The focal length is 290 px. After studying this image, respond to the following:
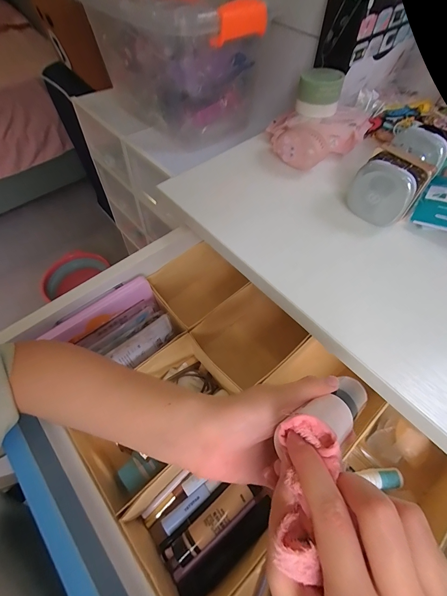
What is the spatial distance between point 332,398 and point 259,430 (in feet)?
0.205

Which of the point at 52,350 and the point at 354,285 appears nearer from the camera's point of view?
the point at 52,350

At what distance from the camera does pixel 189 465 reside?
19.1 cm

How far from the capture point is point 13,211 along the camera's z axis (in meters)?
1.496

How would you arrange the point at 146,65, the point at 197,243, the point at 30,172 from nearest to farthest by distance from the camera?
the point at 197,243 < the point at 146,65 < the point at 30,172

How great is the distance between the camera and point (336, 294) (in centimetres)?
44.1

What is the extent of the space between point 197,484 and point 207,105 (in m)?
0.584

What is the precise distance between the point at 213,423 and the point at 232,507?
0.203 m

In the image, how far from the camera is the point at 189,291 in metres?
0.535

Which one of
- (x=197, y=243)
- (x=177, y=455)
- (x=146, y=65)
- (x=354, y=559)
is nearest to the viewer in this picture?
(x=354, y=559)

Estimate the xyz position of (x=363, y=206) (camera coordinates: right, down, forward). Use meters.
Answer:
(0.185, -0.120, 0.385)

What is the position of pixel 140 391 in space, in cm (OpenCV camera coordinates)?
(-6.1, 6.8, 21.4)

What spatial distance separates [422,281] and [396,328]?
6.7cm

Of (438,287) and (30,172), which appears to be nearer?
(438,287)

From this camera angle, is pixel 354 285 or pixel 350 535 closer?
pixel 350 535

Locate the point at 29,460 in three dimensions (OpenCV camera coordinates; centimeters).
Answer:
(-17.7, 14.8, 26.6)

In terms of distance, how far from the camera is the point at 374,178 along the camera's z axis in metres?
0.354

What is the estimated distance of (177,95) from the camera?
0.502 meters

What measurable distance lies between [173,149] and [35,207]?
132.4cm

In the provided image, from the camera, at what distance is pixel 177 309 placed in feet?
1.775

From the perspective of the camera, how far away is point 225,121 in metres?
0.552

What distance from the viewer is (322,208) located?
0.439 metres

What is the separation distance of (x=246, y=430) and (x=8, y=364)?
218mm
